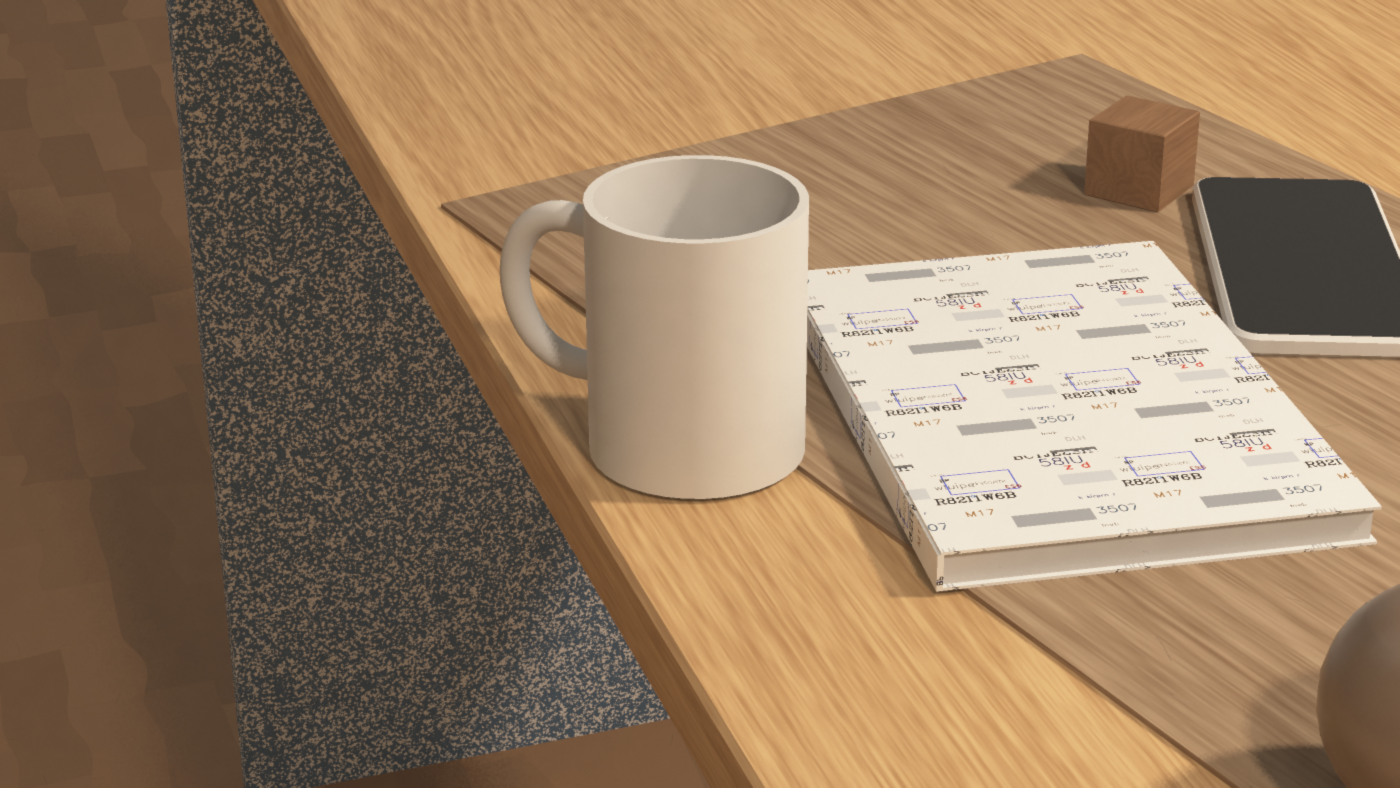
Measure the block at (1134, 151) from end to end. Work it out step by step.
Actual span ≈ 4.5 cm
Edges: (1088, 142), (1195, 165)
Apparent span = sqrt((1195 - 1088)^2 + (165 - 142)^2) = 109 px
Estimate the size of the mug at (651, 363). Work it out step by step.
Actual span ≈ 11.0 cm
Edges: (650, 493), (655, 158)
Apparent span = sqrt((655 - 650)^2 + (493 - 158)^2) = 335 px
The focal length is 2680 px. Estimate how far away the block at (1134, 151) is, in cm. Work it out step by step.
Depth = focal length * actual span / apparent span = 2680 * 4.5 / 109 = 110.6 cm
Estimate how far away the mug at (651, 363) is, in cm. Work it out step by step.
Depth = focal length * actual span / apparent span = 2680 * 11.0 / 335 = 88.0 cm
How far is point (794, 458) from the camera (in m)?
0.864
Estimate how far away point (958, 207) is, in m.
1.057
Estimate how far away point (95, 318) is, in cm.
261.5
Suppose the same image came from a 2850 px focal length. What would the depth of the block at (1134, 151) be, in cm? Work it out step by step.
Depth = focal length * actual span / apparent span = 2850 * 4.5 / 109 = 117.7 cm
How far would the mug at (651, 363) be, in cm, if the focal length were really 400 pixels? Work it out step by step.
Depth = focal length * actual span / apparent span = 400 * 11.0 / 335 = 13.1 cm
